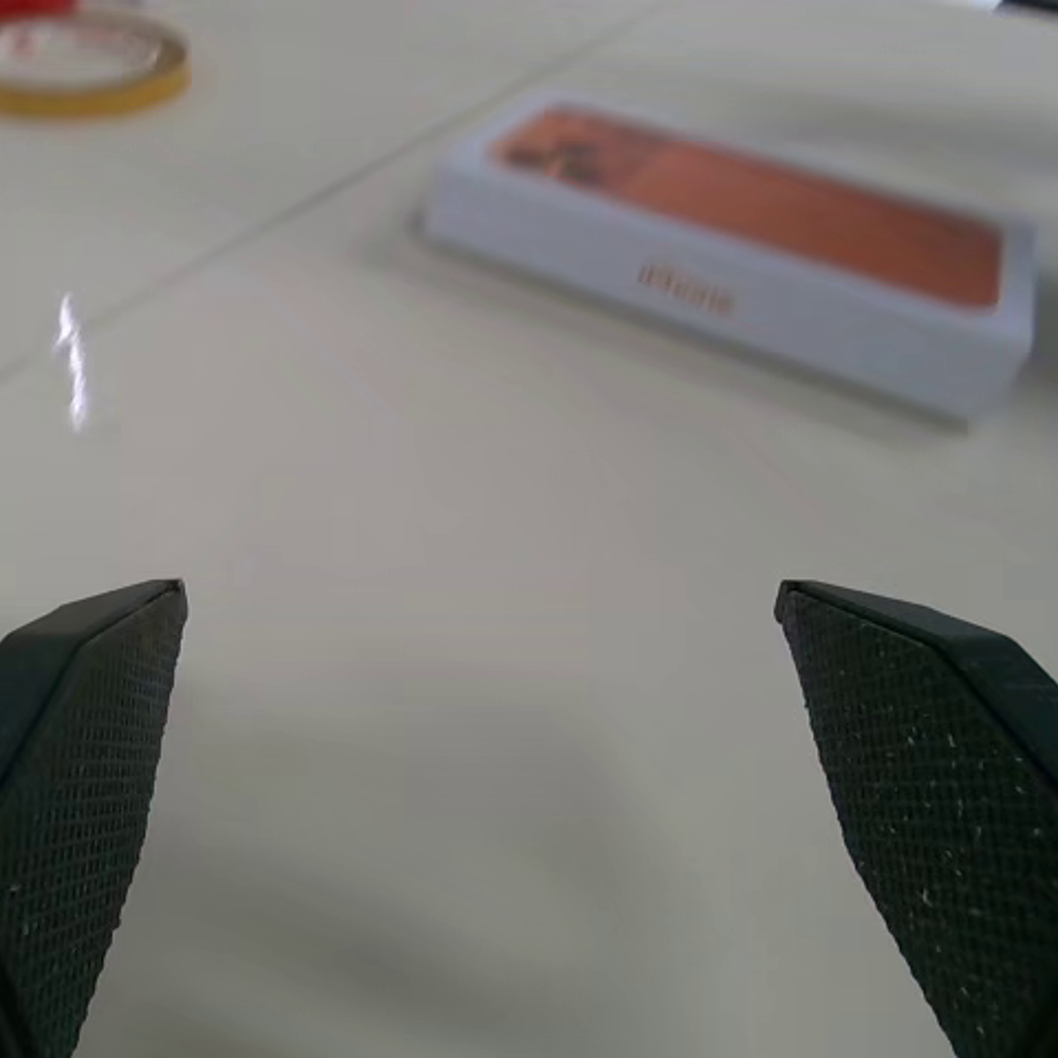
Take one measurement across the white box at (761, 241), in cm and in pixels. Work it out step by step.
Real size ≈ 17.8 cm
Edge pixels: (467, 139), (1032, 335)
Apparent size = √((1032 - 467)² + (335 - 139)²) = 598 px
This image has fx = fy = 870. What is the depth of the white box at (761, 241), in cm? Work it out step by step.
Distance from the camera = focal length · real size / apparent size = 870 · 17.8 / 598 = 25.9 cm
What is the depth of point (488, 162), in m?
0.280
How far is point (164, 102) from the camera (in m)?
0.373
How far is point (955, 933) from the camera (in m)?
0.070
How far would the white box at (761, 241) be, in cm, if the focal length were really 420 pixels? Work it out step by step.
Distance from the camera = focal length · real size / apparent size = 420 · 17.8 / 598 = 12.5 cm
